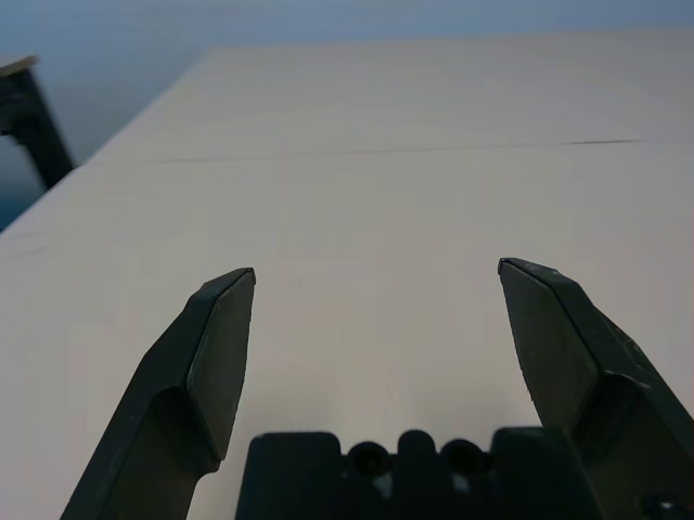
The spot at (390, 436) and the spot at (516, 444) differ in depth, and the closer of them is the spot at (516, 444).
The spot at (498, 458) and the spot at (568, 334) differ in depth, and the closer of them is the spot at (498, 458).
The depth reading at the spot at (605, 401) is 3 in.
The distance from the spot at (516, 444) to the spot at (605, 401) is 1 in.
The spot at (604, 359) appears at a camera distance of 3 in.
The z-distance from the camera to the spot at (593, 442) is 3 in.
